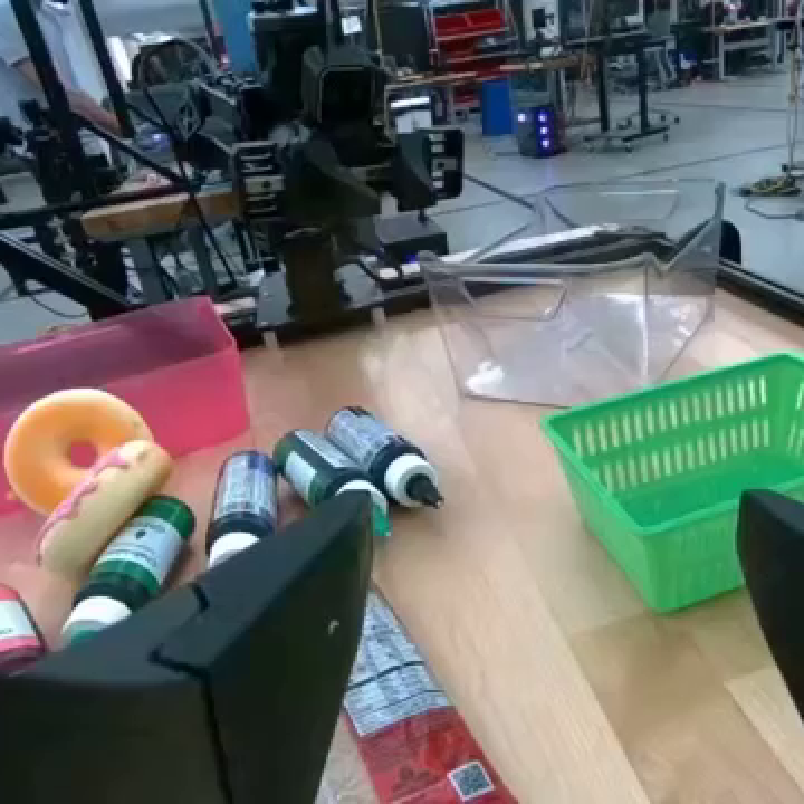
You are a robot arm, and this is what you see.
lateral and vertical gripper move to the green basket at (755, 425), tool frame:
Right 0.134 m; down 0.103 m.
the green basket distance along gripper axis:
0.280 m.
